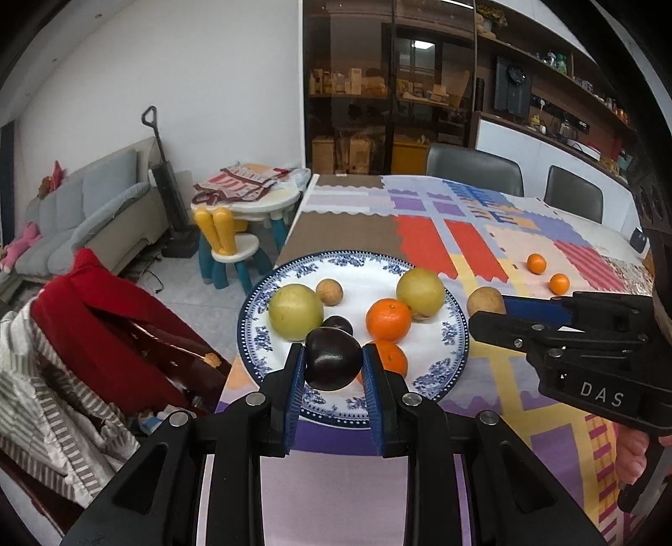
Prompt: So how far away from us is the blue-patterned plate at column 456, row 332 in this picture?
Response: roughly 22.1 centimeters

Prompt: Which lies at the greater depth: the spot at column 245, row 337 or the dark plum at column 332, row 359?
Response: the spot at column 245, row 337

Prompt: hey which is further back, the spot at column 229, row 420 or the spot at column 348, row 321
Response: the spot at column 348, row 321

Prompt: Judge whether the spot at column 546, row 213 lies more than 30 centimeters away from the camera. Yes or no?
Response: yes

Prompt: Guess how far the spot at column 287, row 419 is from the lens.
Response: roughly 7.0 centimeters

Prompt: Is the spot at column 272, row 426 or is the spot at column 461, row 328 the farther one from the camera?
Response: the spot at column 461, row 328

Prompt: Please give distance of the dark plum at column 332, row 359 from the blue-patterned plate at column 456, row 332.
Response: roughly 16.3 centimeters

